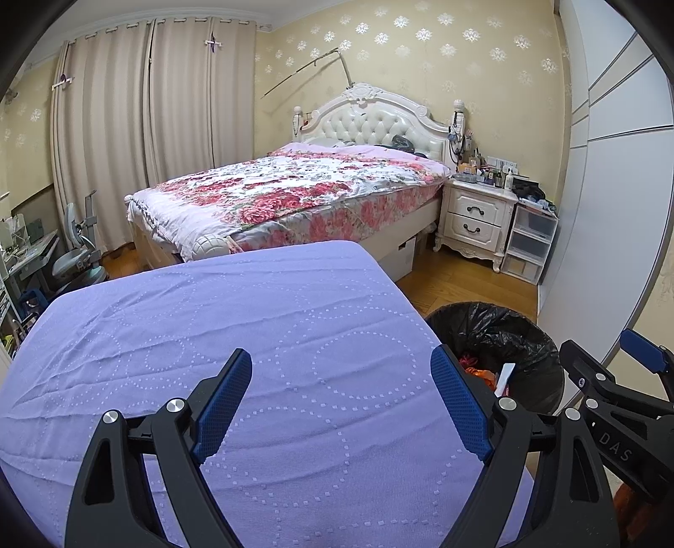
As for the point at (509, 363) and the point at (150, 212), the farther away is the point at (150, 212).
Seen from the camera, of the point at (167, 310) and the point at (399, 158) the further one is the point at (399, 158).
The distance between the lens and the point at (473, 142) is 166.9 centimeters.
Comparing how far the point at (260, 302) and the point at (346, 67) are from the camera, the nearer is the point at (260, 302).
